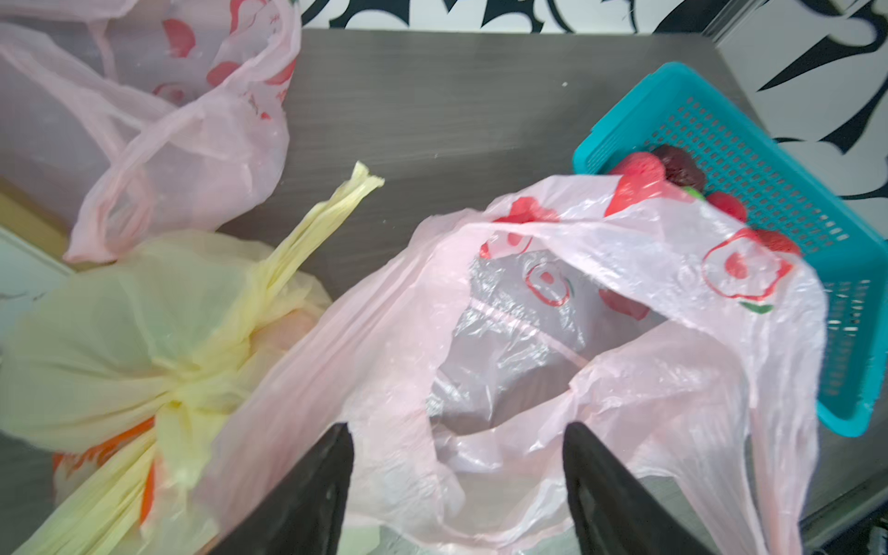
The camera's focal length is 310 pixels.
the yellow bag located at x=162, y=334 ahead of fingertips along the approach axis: 7.6 cm
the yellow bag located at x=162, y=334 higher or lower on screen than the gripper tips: higher
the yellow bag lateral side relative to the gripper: left
